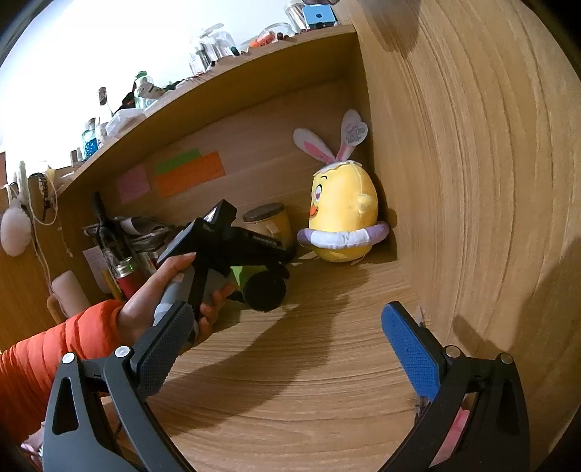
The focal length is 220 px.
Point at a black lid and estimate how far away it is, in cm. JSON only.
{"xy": [269, 210], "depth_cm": 44.2}
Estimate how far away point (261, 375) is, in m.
0.217
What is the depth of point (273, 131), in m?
0.447
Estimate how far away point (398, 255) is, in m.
0.334
